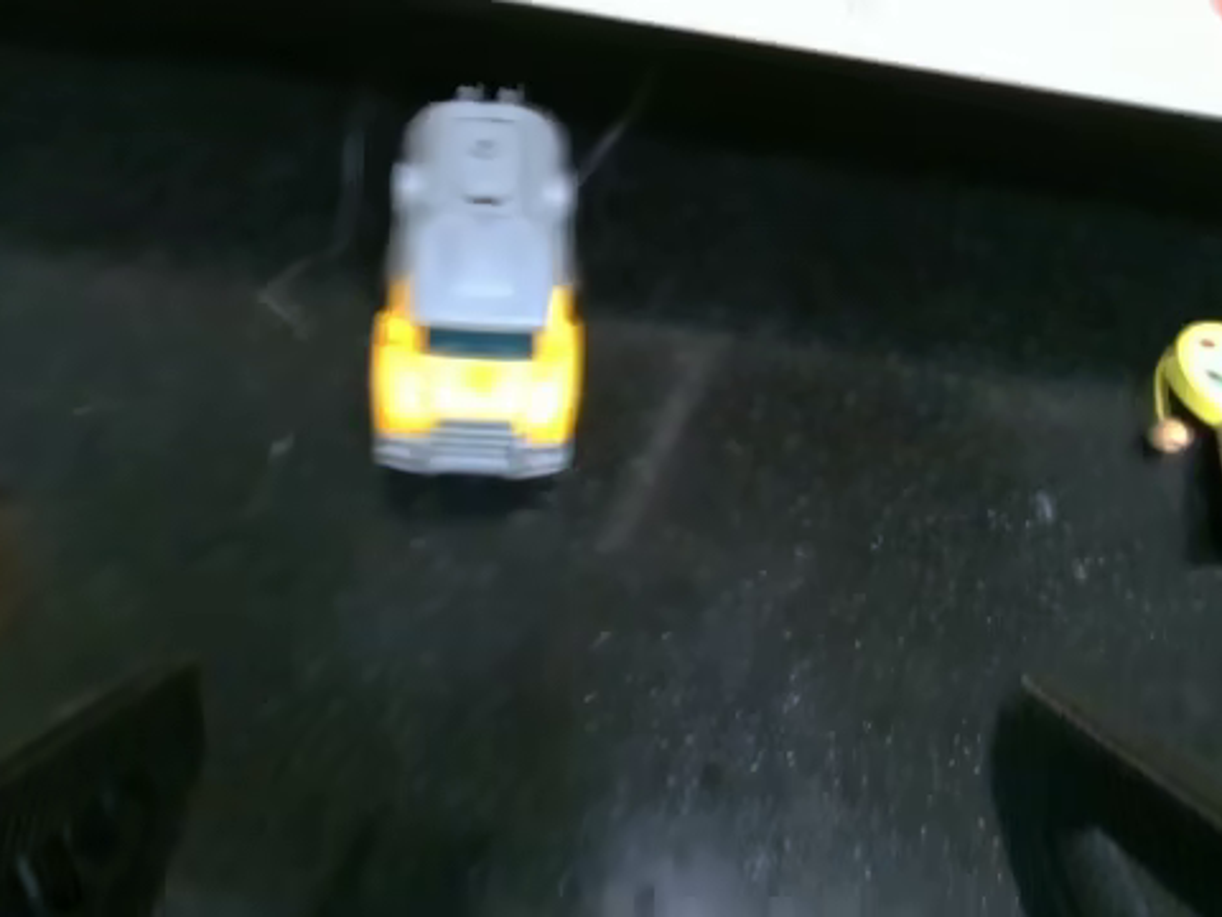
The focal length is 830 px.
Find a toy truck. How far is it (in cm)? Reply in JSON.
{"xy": [479, 332], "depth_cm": 22.8}
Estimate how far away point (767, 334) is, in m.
0.311
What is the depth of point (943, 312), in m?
0.327
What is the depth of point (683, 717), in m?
0.243
